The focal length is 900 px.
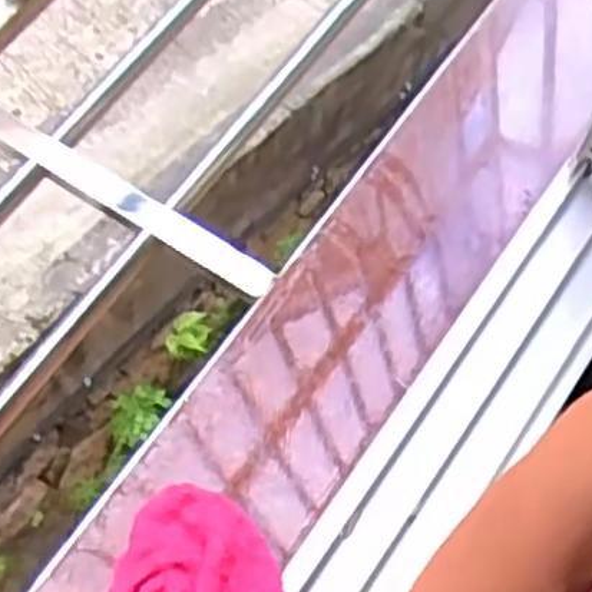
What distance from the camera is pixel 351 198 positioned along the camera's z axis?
0.739 meters

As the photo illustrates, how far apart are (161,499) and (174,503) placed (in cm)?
1.0

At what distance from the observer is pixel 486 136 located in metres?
0.789

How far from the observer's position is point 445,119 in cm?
79.9

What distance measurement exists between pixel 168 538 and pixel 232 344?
15.9cm

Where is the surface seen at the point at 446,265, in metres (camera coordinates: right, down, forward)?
(0.121, -0.022, 0.721)

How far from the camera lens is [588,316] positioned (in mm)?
707

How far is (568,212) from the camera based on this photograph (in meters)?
0.709

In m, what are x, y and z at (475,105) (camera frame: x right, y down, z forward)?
(0.157, -0.163, 0.804)

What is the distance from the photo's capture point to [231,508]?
0.620 m

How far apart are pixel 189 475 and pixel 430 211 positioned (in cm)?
29.0

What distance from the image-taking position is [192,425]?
67.1cm

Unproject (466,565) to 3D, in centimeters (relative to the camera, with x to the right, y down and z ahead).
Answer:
(7.8, 12.4, 39.8)

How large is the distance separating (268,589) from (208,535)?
6.5 centimetres

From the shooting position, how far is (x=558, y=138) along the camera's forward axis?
2.595 ft

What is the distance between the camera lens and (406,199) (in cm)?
74.9

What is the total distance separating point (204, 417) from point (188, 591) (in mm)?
142

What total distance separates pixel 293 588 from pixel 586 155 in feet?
1.298
